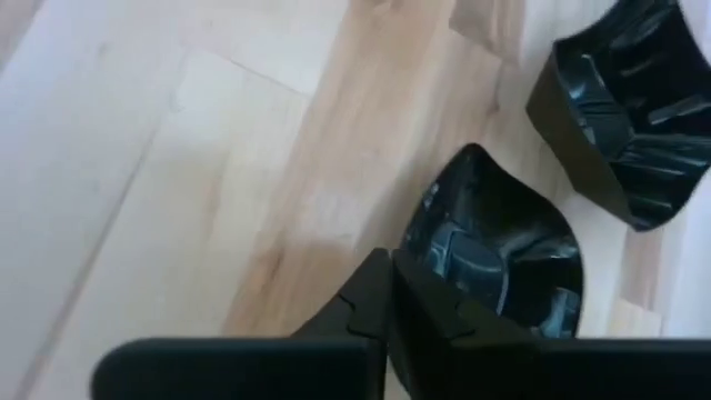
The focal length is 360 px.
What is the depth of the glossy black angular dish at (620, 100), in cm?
14.1
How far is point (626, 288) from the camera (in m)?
0.183
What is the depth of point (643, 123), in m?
0.146
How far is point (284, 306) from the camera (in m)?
0.130
